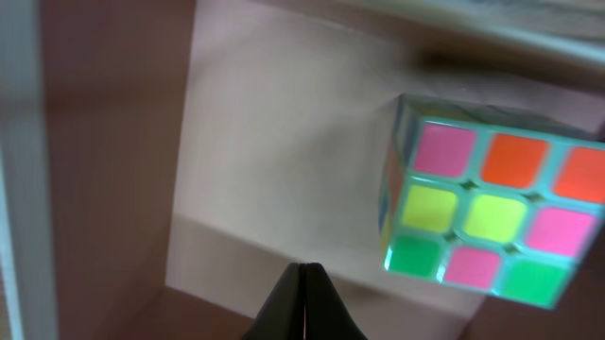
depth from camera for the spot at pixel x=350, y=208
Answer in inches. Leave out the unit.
6.5
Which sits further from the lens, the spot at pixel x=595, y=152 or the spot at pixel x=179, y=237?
spot at pixel x=179, y=237
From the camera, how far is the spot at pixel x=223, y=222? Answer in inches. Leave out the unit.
7.3
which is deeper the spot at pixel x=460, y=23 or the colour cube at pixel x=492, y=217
spot at pixel x=460, y=23
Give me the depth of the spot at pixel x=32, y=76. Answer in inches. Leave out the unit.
3.2
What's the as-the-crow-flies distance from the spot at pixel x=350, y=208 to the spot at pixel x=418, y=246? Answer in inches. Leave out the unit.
2.5
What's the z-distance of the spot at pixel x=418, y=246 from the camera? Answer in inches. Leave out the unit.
4.0
